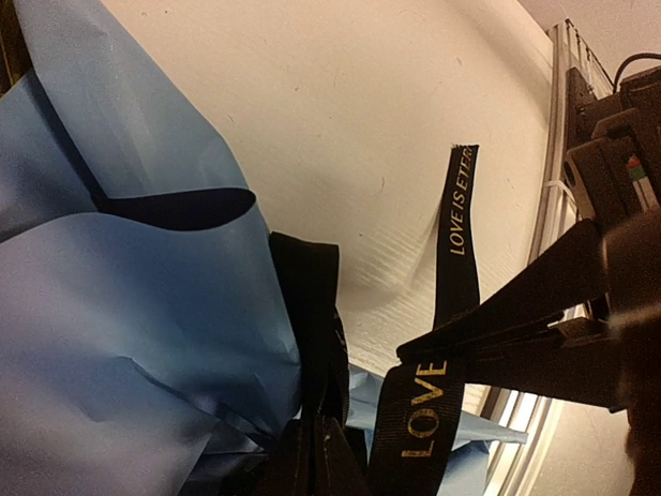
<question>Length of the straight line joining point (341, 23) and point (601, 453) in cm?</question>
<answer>52.3</answer>
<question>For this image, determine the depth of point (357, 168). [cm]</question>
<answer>20.5</answer>
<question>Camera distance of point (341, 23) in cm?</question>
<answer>21.5</answer>
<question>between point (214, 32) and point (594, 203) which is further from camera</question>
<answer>point (214, 32)</answer>
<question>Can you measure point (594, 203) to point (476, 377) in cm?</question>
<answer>6.3</answer>
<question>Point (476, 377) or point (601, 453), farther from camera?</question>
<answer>point (601, 453)</answer>
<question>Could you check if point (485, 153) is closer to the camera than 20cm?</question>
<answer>no</answer>
